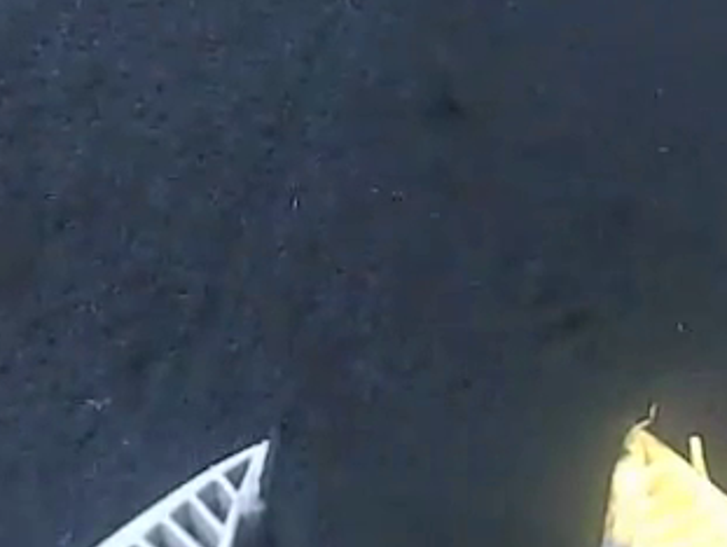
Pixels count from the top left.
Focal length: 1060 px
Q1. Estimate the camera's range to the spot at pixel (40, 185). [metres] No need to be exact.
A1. 0.23 m

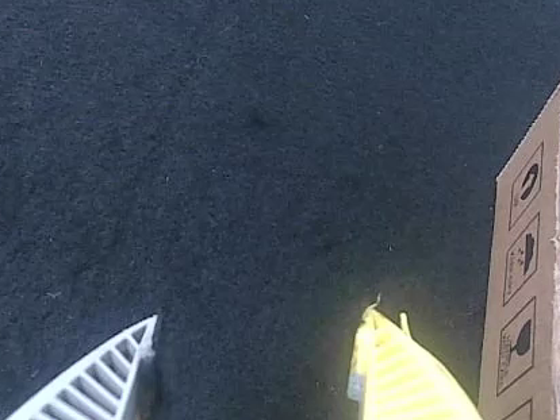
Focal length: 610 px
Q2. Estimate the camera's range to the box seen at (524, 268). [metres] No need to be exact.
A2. 0.19 m

